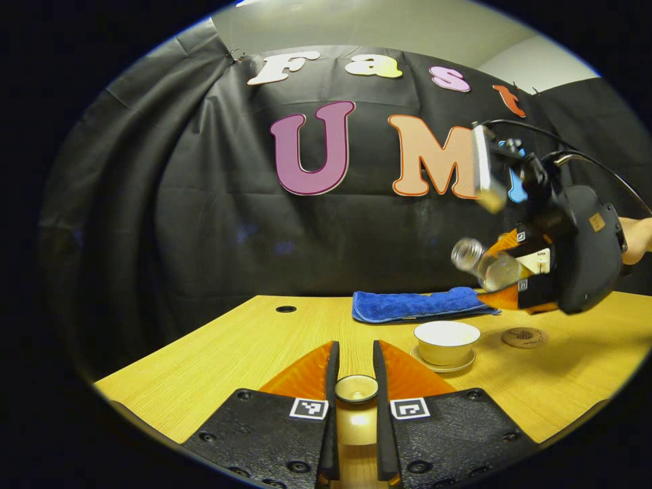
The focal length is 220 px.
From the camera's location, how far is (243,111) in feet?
2.064

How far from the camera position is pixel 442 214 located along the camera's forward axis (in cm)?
58.1

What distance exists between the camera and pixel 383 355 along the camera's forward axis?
0.121 m

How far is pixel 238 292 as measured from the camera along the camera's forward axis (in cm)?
65.2

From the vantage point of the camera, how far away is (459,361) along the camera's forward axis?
7.59 inches

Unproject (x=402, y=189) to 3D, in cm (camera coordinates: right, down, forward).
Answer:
(21.5, -18.0, 57.7)

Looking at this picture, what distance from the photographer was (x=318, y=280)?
642 millimetres

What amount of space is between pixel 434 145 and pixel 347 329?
0.637 meters

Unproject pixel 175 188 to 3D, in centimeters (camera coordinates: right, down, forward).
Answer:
(-49.2, -20.3, 55.6)

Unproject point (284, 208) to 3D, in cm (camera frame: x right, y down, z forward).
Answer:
(-12.7, -12.3, 63.8)

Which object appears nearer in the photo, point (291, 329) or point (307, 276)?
point (291, 329)

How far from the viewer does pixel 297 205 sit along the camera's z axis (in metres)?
0.632

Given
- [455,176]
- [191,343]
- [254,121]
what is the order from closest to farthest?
[191,343] → [455,176] → [254,121]

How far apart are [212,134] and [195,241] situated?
422mm

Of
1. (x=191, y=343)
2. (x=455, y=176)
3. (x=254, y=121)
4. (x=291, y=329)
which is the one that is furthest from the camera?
(x=254, y=121)

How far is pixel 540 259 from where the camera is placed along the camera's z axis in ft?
1.131

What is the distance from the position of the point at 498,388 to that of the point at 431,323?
147 millimetres

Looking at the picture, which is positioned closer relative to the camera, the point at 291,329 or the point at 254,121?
the point at 291,329

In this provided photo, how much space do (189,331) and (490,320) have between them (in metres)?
0.857

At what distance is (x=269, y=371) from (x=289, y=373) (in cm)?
18.0

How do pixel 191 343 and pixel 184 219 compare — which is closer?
pixel 191 343

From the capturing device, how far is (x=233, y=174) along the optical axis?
64.0 cm

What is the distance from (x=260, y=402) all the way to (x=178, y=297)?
2.248ft
